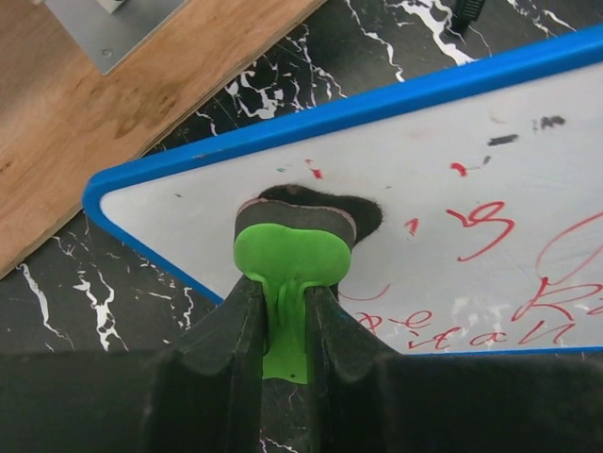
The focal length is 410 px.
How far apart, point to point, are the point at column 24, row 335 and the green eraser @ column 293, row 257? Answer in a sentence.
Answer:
The green eraser @ column 293, row 257 lies at a distance from the point at column 24, row 335 of about 11.4 inches.
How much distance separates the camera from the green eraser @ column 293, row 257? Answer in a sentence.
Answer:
The range from the camera to the green eraser @ column 293, row 257 is 5.0 inches.
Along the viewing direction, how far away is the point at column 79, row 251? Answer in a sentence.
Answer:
The point at column 79, row 251 sits 12.0 inches from the camera.
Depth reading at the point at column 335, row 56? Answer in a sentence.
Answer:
The camera is separated from the point at column 335, row 56 by 11.4 inches.
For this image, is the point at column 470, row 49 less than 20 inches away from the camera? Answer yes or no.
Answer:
Yes.
